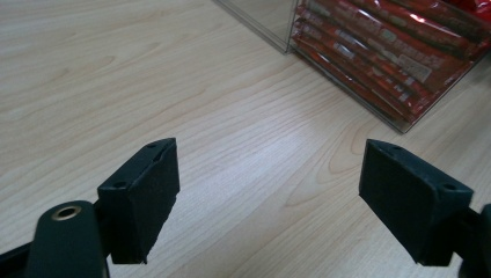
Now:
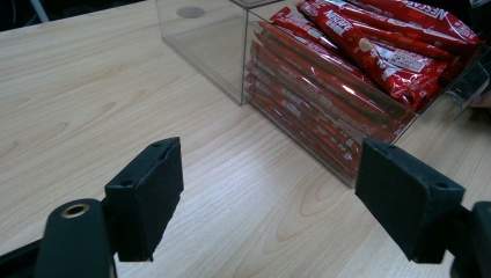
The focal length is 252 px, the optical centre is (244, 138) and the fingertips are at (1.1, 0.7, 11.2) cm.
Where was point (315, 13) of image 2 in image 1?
out of view
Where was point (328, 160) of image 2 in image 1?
[378, 106]
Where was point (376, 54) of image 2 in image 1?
out of view
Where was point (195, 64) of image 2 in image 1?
[237, 15]
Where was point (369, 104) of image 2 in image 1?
[443, 31]
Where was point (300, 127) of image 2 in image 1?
[350, 73]
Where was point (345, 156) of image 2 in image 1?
[401, 98]
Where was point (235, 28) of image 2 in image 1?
out of view
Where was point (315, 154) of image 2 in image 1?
[364, 101]
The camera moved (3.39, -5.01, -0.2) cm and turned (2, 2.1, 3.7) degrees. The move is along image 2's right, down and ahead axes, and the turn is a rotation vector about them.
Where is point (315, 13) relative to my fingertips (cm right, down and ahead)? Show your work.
Match in image 1: out of view, so can't triangulate
Depth: about 22.1 cm
Right of the camera: about 6.3 cm
Down from the camera: about -11.1 cm
From the fingertips = (right, down, depth) - fingertips = (6.3, -11.1, 22.1) - (1.1, 0.7, 11.2) = (5.2, -11.8, 10.9) cm
Between the fingers? no
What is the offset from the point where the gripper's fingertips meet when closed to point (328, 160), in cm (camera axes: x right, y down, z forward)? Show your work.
Match in image 1: (378, 106)
Lens distortion: small
Without the rotation = (378, 106) rotated by (-2, -2.1, -3.7) degrees = (364, 107)
Shift in y = 107 - 160 = -53 px
Pixels from centre = 107 - 138 = -31 px
Depth = (focal length * move down - pixels from centre * move ahead) / shift = (252 * (-5.01) - (-31) * (-0.2)) / (-53) = (-1262.52 - 6.2) / (-53) = -1268.72 / (-53) = 23.9 cm
Right of the camera = (x - centre x) * depth / focal length = (328 - 244) * 23.9 / 252 = 8.0 cm
Down from the camera = (y - centre y) * depth / focal length = (160 - 138) * 23.9 / 252 = 2.1 cm
From the fingertips = (right, down, depth) - fingertips = (8.0, 2.1, 23.9) - (1.1, 0.7, 11.2) = (6.9, 1.4, 12.7) cm
Between the fingers? no
